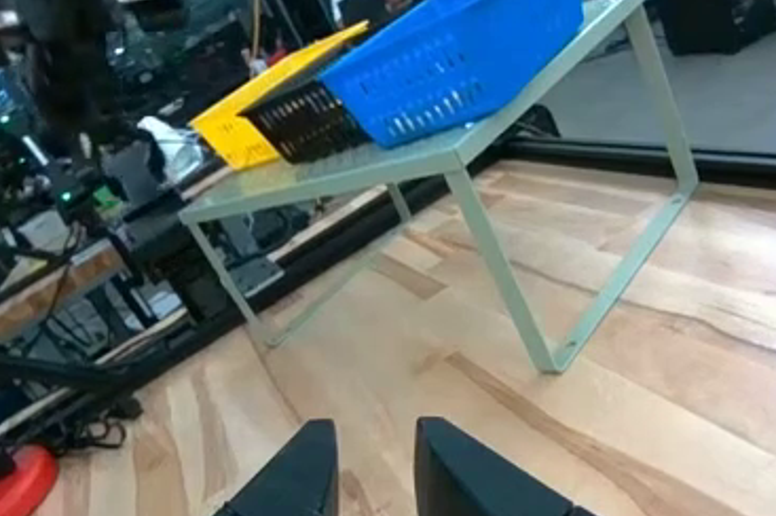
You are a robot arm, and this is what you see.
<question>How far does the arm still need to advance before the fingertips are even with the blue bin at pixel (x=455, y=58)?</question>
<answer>33.0 centimetres more.</answer>
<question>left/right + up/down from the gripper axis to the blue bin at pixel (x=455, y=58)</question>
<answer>You'd go 6.2 centimetres right and 7.0 centimetres up.</answer>
